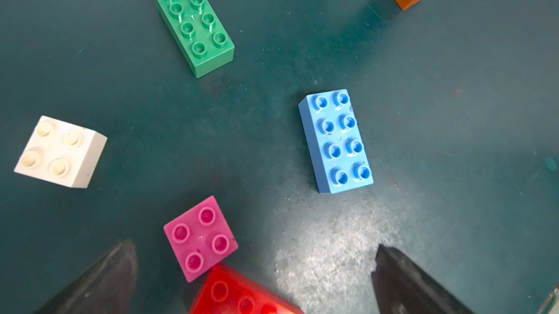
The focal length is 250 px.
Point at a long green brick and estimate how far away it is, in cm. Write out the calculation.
Pixel: (200, 34)
Edges: (173, 35), (214, 12)
Apparent size = √((214 − 173)² + (35 − 12)²) = 47 px
Actual size ≈ 3.2 cm
Distance = focal length × actual size ÷ apparent size = 250 × 3.2 ÷ 47 = 17.0 cm
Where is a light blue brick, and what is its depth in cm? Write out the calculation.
Pixel: (335, 144)
Edges: (308, 147), (359, 134)
Apparent size = √((359 − 308)² + (147 − 134)²) = 53 px
Actual size ≈ 3.5 cm
Distance = focal length × actual size ÷ apparent size = 250 × 3.5 ÷ 53 = 16.5 cm
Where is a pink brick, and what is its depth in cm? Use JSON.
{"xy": [200, 236], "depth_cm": 14.0}
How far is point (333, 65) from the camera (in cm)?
20.2
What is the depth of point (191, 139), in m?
0.172
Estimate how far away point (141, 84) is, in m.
0.176
